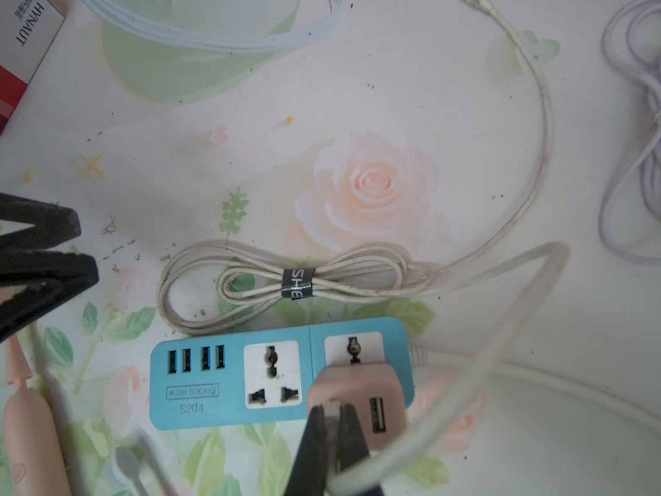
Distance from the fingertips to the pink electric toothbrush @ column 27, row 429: 23.2 centimeters.
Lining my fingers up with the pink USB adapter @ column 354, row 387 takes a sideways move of 0.9 centimeters to the right.
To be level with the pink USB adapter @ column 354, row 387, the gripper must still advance 1.8 centimeters.
